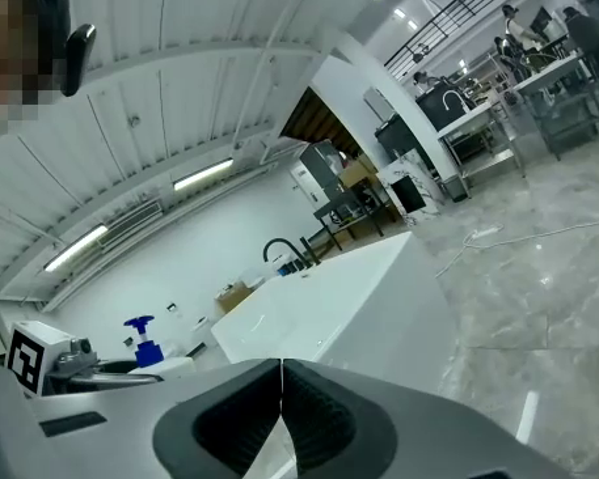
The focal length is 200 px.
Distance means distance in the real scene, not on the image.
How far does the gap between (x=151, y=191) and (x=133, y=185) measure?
73.7cm

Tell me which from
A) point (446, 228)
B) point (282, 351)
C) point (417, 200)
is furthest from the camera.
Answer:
point (417, 200)

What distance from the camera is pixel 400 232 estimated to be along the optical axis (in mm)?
2578

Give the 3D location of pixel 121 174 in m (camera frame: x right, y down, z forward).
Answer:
(-2.494, -1.004, 2.160)

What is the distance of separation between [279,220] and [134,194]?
332.1cm

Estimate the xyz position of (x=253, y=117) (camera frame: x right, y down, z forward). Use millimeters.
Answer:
(-813, -2314, 3400)

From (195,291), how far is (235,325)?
9.048 ft

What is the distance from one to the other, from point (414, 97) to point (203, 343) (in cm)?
565.0

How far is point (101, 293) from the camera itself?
2.804 metres

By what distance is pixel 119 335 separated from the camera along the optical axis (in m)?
2.756

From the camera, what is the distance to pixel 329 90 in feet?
10.216

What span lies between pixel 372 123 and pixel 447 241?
2.799 m

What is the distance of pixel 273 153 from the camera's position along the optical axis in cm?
491.1

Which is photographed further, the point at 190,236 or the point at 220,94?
the point at 190,236

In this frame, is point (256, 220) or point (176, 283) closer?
point (176, 283)

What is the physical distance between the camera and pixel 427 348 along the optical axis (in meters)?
0.615

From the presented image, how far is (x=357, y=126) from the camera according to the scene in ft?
10.212

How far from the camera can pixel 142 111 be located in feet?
5.542

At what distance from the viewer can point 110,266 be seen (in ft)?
9.950

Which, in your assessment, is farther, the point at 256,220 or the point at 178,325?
the point at 256,220

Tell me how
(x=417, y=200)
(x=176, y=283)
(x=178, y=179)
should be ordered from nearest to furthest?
(x=417, y=200) → (x=178, y=179) → (x=176, y=283)

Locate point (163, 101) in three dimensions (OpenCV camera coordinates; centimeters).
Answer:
(-154.0, -168.0, 180.0)

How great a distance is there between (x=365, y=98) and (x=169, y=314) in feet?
19.484
